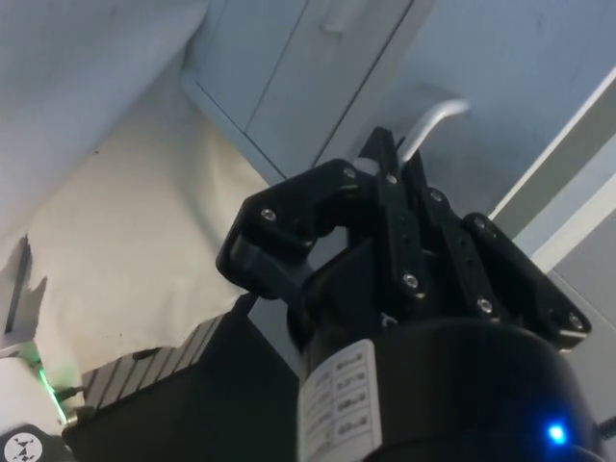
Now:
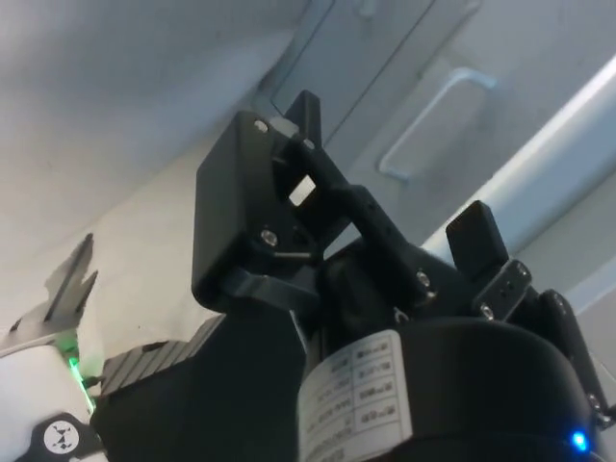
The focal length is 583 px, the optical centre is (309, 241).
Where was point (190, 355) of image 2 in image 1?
[192, 361]
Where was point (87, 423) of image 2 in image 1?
[56, 434]
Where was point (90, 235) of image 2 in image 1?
[25, 239]
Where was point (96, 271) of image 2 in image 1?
[45, 279]
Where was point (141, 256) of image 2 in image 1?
[97, 260]
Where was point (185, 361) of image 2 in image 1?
[187, 368]
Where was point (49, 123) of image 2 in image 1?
out of view
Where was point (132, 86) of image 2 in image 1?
[24, 75]
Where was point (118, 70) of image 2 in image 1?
[3, 59]
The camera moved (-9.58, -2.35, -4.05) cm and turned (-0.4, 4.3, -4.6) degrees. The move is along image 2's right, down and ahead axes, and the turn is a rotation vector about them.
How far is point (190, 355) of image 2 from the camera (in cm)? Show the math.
Same point in image 1: (192, 361)
Lens distortion: small
Corrected for the turn = (192, 361) rotated by (0.4, -4.3, 4.6) degrees = (137, 347)
Disparity in x = 137 - 190 = -53 px
Pixels from centre = 137 - 309 = -172 px
Depth = (focal length × move right - pixels from centre × move ahead) / disparity = (583 × (-9.58) - (-172) × (-4.05)) / (-53) = (-5585.14 - 696.6) / (-53) = -6281.74 / (-53) = 118.5 cm
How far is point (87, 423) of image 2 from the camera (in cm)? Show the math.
Same point in image 1: (56, 434)
Lens distortion: small
Corrected for the turn = (56, 434) rotated by (0.4, -4.3, 4.6) degrees = (-12, 413)
Disparity in x = -12 - 87 = -99 px
Pixels from centre = -12 - 309 = -321 px
Depth = (focal length × move right - pixels from centre × move ahead) / disparity = (583 × (-9.58) - (-321) × (-4.05)) / (-99) = (-5585.14 - 1300.05) / (-99) = -6885.19 / (-99) = 69.5 cm
